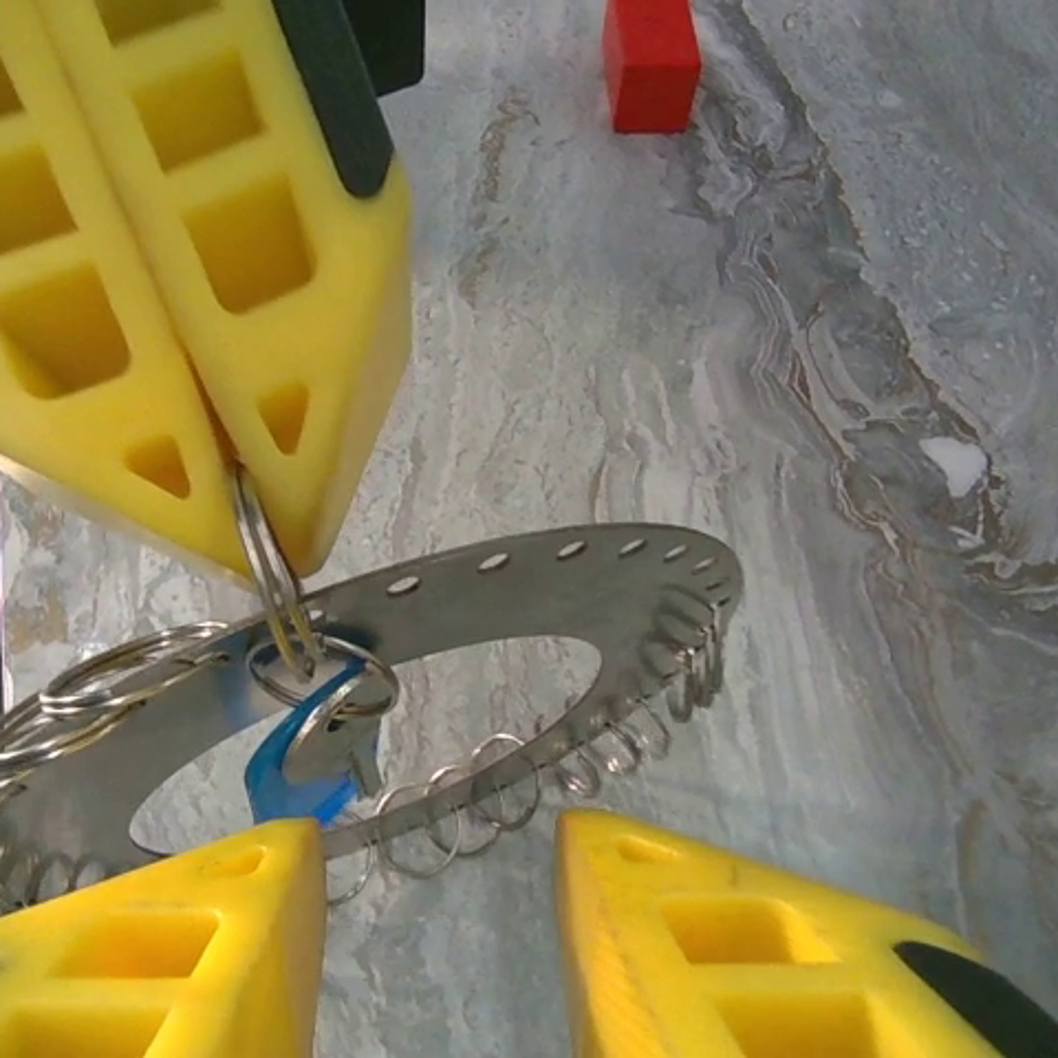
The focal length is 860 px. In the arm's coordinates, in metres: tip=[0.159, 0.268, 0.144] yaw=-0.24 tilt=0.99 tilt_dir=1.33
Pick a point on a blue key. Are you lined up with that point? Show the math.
Blue key: at (292, 757)
Going straight down, the gripper lands at: (442, 961)
Gap right in the picture ≈ -0.021 m
Gap up in the picture ≈ 0.019 m
Picture right, in the arm's axes = (cos(yaw), sin(yaw)) = (cos(-0.24), sin(-0.24)) = (0.971, -0.238)
Picture up, in the arm's axes = (-sin(yaw), cos(yaw)) = (0.238, 0.971)
Move = gap right × picture right + gap up × picture up = -0.021 × (0.971, -0.238) + 0.019 × (0.238, 0.971) = (-0.016, 0.023) m
Goal = tip + move = (0.159, 0.268) + (-0.016, 0.023) = (0.143, 0.291) m
Length of the move = √((-0.016)² + 0.023²) = 0.028 m
Lined up (within 0.02 m)? 0.028 ≥ 0.02, so no
